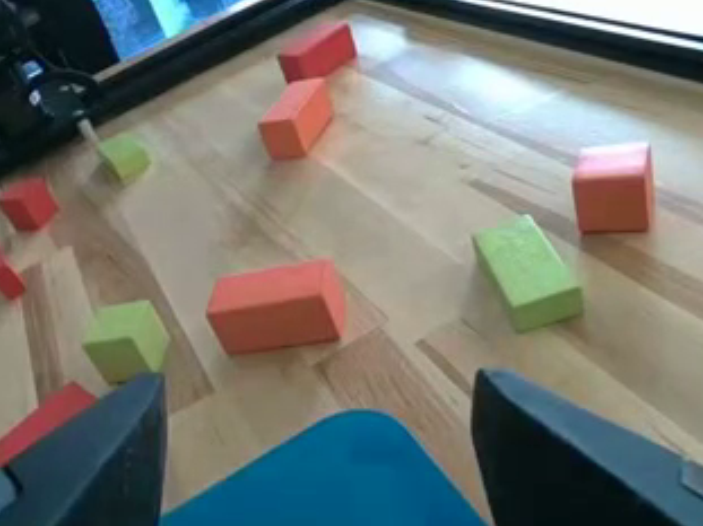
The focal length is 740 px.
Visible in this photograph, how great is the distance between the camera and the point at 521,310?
0.321 meters

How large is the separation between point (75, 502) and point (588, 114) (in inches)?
17.22

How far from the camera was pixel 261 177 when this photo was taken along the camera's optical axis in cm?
51.5

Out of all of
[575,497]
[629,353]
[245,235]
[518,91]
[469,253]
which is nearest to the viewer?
[575,497]

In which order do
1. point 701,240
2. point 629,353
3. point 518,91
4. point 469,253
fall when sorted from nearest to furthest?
point 629,353, point 701,240, point 469,253, point 518,91

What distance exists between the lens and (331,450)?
8.36 inches

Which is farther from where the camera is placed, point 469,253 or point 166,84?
point 166,84

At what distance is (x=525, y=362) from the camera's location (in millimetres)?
316

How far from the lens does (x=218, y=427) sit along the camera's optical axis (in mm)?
332

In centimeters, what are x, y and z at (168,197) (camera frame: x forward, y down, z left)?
(53.6, -4.9, 13.7)

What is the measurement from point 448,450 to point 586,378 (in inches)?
2.43

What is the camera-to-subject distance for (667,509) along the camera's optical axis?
0.069 metres

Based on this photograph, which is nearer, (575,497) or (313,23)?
(575,497)

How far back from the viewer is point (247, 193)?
50.2cm

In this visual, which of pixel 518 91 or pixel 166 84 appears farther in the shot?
pixel 166 84

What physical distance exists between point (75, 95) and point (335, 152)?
340 millimetres

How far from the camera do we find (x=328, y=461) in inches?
8.26

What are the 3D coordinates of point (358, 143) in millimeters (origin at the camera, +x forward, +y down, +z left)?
(511, -82, -3)

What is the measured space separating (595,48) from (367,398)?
1.048 feet

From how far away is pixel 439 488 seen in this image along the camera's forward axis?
193mm

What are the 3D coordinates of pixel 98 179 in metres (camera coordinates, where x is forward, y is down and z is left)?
(0.605, -0.071, 0.216)

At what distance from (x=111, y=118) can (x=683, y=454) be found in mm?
615

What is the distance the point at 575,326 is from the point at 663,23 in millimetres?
267
